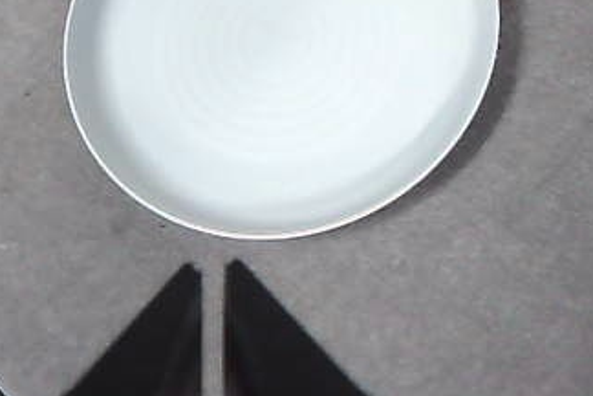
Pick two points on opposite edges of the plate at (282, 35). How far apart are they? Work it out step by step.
Physical size ≈ 18.6 cm
Opposite edges: (64, 38), (498, 38)
Size in the image = 498 - 64 = 434 px
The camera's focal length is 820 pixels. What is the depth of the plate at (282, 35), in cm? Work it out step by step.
Depth = focal length · physical size / size in the image = 820 · 18.6 / 434 = 35.1 cm
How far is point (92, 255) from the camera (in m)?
0.35
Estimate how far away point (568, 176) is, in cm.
31.4
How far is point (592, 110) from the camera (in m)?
0.32
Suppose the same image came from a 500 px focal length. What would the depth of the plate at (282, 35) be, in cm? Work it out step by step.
Depth = focal length · physical size / size in the image = 500 · 18.6 / 434 = 21.4 cm
